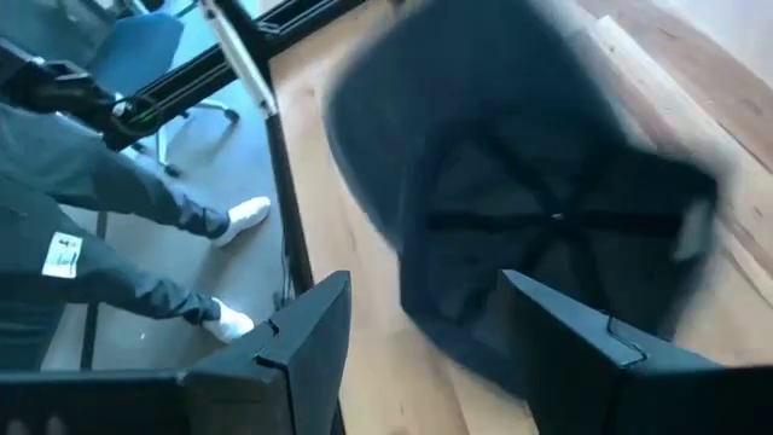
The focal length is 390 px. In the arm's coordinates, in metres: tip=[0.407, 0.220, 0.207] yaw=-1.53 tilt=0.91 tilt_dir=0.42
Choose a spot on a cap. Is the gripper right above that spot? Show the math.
Cap: pixel (532, 181)
Going straight down, the gripper lands at: (536, 364)
Gap right in the picture ~ 0.020 m
Gap up in the picture ~ 0.142 m
Picture right, in the arm's axes = (cos(yaw), sin(yaw)) = (cos(-1.53), sin(-1.53)) = (0.041, -0.999)
Picture up, in the arm's axes = (-sin(yaw), cos(yaw)) = (0.999, 0.041)
Move = gap right * picture right + gap up * picture up = 0.020 * (0.041, -0.999) + 0.142 * (0.999, 0.041) = (0.143, -0.014) m
New position = tip + move = (0.407, 0.220) + (0.143, -0.014) = (0.550, 0.206) m
Length of the move = sqrt(0.143**2 + (-0.014)**2) = 0.144 m
Lined up (within 0.02 m)? 0.144 >= 0.02, so no
